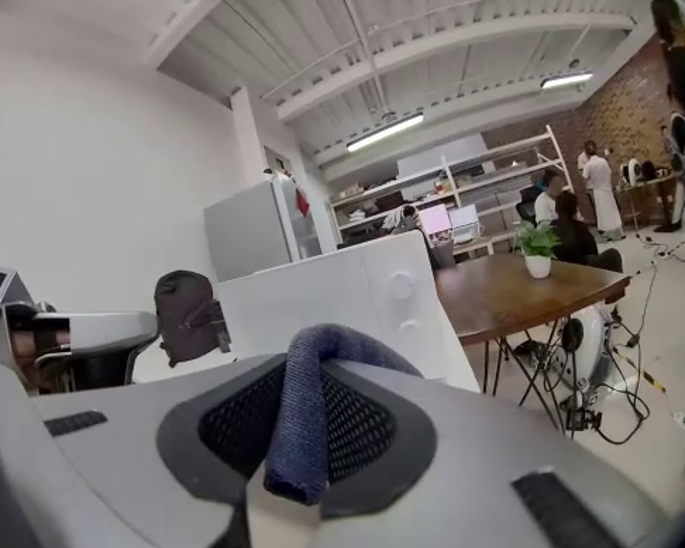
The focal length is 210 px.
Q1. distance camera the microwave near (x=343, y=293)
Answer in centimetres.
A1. 35.2 centimetres

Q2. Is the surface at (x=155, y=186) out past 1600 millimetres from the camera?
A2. no

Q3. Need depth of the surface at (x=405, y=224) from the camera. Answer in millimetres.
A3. 1763 millimetres

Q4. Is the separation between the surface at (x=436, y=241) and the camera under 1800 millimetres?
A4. no

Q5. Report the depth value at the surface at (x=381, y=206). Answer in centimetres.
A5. 447.9 centimetres

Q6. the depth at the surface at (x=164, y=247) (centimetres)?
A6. 89.1 centimetres

